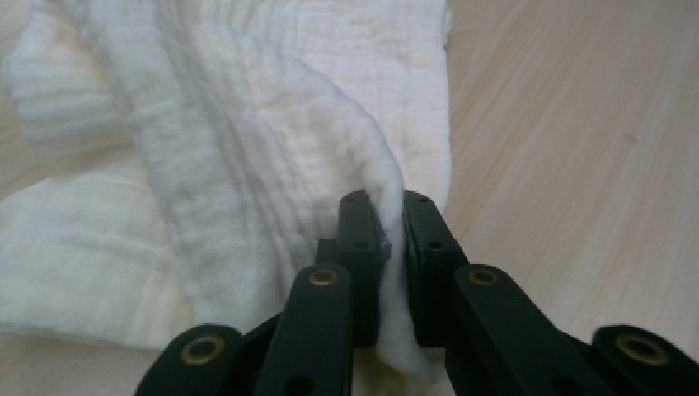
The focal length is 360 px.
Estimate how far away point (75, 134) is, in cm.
10.4
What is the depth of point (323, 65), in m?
0.145
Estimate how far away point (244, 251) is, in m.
0.092
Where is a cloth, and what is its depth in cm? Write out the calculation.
Pixel: (216, 113)
Edges: (44, 181), (447, 190)
Size in pixels = √((447 − 44)² + (190 − 181)²) = 403 px
Physical size ≈ 12.0 cm
Distance = focal length × physical size ÷ size in pixels = 360 × 12.0 ÷ 403 = 10.7 cm
